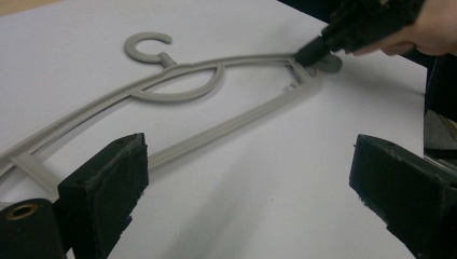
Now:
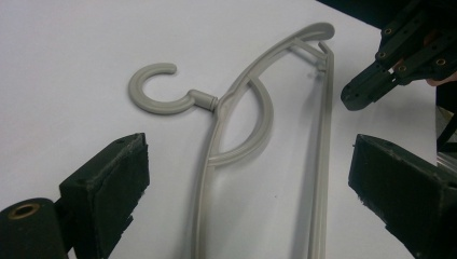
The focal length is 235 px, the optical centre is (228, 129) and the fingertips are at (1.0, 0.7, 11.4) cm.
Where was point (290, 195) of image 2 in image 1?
[284, 198]
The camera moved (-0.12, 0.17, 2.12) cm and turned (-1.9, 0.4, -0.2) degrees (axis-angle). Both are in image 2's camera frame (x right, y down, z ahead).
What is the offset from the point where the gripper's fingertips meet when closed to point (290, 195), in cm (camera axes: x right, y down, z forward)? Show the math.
Same point in image 1: (284, 198)
Lens distortion: small
Corrected for the turn = (284, 198) rotated by (1.9, -0.4, 0.2) degrees = (282, 190)
Shift in x = 282 − 290 = -8 px, too small to triangulate
Estimated depth ≈ 18.6 cm
Right of the camera = (x − centre x) × depth ÷ focal length = (290 − 228) × 18.6 ÷ 235 = 4.9 cm
Down from the camera = (y − centre y) × depth ÷ focal length = (195 − 129) × 18.6 ÷ 235 = 5.2 cm
From the fingertips = (right, down, depth) − fingertips = (4.9, 5.2, 18.6) − (1.0, 0.7, 11.4) = (3.9, 4.5, 7.2) cm
Between the fingers? no
